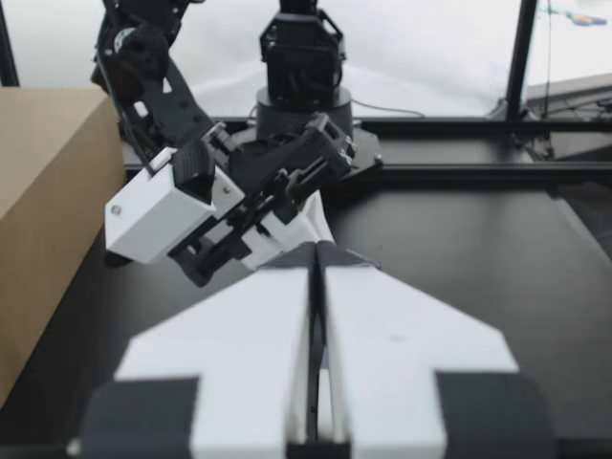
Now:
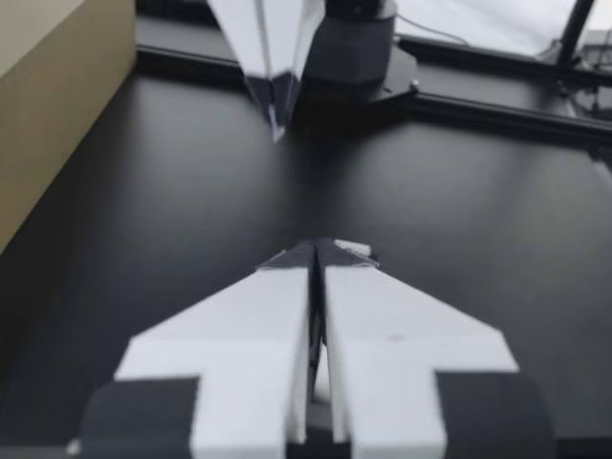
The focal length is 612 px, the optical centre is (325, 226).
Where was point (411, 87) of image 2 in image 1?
[376, 161]
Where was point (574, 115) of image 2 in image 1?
[531, 161]
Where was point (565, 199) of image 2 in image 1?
[534, 236]
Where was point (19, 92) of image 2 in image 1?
[26, 218]
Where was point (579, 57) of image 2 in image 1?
[525, 110]
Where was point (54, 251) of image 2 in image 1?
[72, 356]
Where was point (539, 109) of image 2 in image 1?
[499, 161]
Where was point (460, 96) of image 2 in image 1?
[423, 162]
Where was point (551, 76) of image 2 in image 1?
[504, 131]
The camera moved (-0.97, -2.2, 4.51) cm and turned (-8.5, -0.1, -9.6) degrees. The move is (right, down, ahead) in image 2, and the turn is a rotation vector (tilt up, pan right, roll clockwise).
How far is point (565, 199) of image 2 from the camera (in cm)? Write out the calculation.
Match in image 1: (534, 236)
Lens distortion: small
With the camera's turn undone = (534, 236) rotated by (8.5, 0.1, 9.6) degrees = (539, 180)
Shift in x = 539 - 565 = -26 px
Pixels from centre = 539 - 325 = 214 px
Depth = (focal length * move right - pixels from centre * move ahead) / shift = (612 * (-0.97) - 214 * 4.51) / (-26) = (-593.64 - 965.14) / (-26) = -1558.78 / (-26) = 60.0 cm
